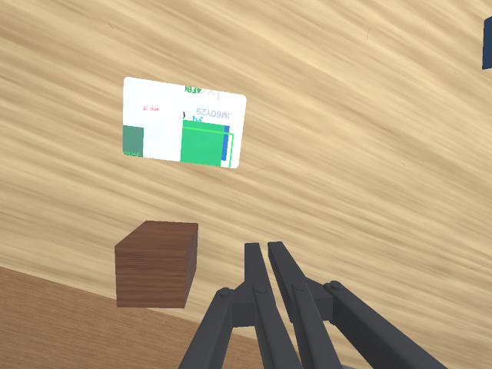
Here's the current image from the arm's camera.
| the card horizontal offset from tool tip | left by 0.06 metres |
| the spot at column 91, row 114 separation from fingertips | 0.15 metres |
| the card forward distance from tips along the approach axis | 0.03 metres |
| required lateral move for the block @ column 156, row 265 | left |
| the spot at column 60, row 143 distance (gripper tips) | 0.16 metres |
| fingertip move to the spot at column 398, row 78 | right by 0.11 metres, up by 0.12 metres, forward by 0.03 metres |
